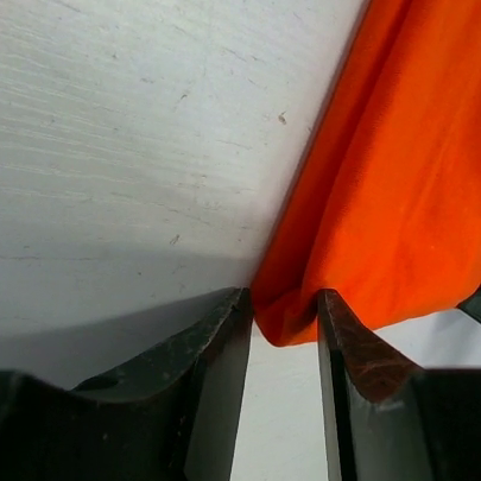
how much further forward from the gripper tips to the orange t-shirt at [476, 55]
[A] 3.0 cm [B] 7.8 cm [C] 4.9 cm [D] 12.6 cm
B
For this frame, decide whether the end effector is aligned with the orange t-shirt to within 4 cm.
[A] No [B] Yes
A
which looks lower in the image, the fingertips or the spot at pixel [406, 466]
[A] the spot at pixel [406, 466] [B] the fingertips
A
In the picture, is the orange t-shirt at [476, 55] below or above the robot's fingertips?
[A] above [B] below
A
